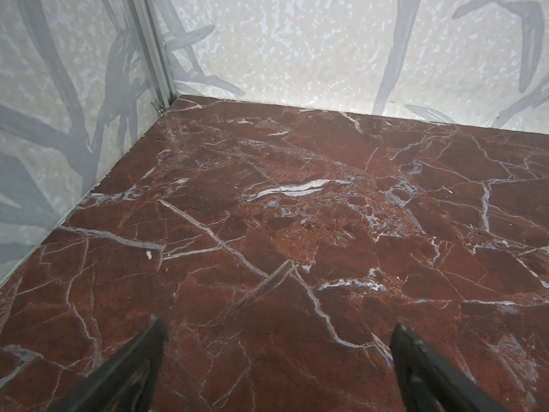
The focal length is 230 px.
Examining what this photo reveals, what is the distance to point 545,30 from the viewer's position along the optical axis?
1.010 feet

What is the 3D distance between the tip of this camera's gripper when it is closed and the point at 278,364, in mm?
76

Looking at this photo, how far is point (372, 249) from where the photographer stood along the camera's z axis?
0.696 feet

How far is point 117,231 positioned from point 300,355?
0.19 m

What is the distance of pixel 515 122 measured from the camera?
385 mm

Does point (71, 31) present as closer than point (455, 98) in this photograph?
Yes

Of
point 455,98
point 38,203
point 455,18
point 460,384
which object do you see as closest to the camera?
point 460,384

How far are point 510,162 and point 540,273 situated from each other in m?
0.17

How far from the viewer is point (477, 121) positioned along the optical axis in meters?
0.39

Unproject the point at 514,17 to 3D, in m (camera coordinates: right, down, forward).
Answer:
(0.322, -0.237, 0.303)

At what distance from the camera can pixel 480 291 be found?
0.620ft

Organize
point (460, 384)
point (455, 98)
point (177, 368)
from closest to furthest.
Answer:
point (460, 384) → point (177, 368) → point (455, 98)

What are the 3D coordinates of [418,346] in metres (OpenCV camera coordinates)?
(0.048, 0.044, 0.077)

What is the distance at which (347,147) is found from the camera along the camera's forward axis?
0.32m

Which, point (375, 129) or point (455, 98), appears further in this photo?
point (455, 98)

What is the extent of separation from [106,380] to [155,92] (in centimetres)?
44.3

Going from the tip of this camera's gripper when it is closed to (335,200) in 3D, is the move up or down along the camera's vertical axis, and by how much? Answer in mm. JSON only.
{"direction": "up", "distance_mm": 55}

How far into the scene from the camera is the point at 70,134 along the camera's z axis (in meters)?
0.28

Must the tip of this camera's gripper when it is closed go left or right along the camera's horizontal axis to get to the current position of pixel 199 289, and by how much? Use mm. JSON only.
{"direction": "left", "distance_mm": 61}

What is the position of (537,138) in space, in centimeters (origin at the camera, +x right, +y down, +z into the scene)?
(40.1, -9.6, 34.6)

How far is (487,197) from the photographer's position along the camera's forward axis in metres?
0.26

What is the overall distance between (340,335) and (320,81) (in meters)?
0.36

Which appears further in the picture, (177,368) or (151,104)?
(151,104)

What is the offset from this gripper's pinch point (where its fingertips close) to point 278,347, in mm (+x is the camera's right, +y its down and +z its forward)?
(2, 42, 64)

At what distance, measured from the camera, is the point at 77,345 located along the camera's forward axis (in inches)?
6.22

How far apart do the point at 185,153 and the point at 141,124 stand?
0.17 m

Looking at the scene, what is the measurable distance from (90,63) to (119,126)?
80 mm
